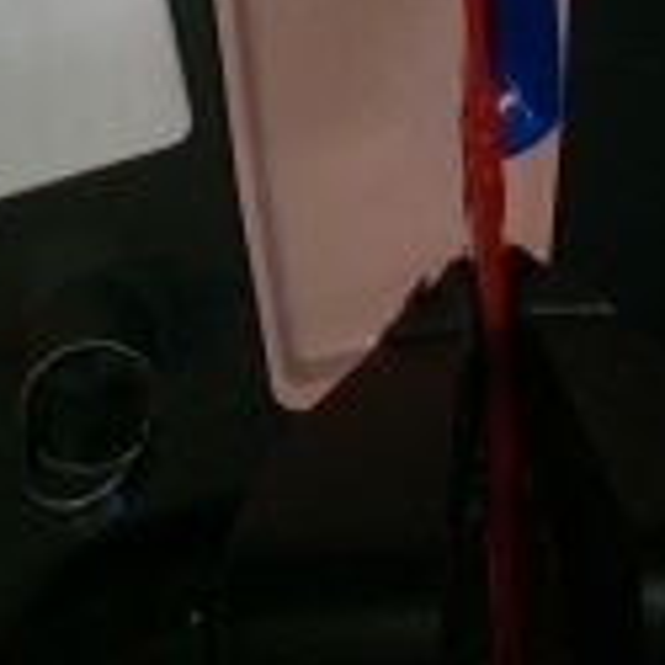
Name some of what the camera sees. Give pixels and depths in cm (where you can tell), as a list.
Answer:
- red knife [476, 34]
- pink tray [300, 188]: 37.6 cm

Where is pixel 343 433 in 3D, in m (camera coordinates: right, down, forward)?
(0.001, 0.008, 0.091)

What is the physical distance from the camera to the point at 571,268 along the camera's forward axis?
447 millimetres

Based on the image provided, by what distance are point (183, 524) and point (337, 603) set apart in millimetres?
411

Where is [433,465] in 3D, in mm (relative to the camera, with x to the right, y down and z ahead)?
(10, 10, 84)

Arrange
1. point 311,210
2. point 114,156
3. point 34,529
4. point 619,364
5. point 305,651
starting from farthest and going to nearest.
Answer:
point 34,529, point 311,210, point 114,156, point 619,364, point 305,651

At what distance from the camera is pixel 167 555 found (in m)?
0.480

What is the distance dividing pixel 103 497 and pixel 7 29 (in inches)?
6.27

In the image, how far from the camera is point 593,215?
0.429 m

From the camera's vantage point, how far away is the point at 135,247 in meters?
0.373

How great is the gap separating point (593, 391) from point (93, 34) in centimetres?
26.8

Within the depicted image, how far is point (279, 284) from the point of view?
401 millimetres

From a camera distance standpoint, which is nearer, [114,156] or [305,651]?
[305,651]

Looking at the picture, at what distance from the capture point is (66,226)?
1.177 feet

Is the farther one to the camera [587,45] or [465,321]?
[587,45]

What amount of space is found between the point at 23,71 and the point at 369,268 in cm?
16.8

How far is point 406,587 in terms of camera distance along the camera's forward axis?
7.3cm

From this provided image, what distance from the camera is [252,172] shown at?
14.19 inches
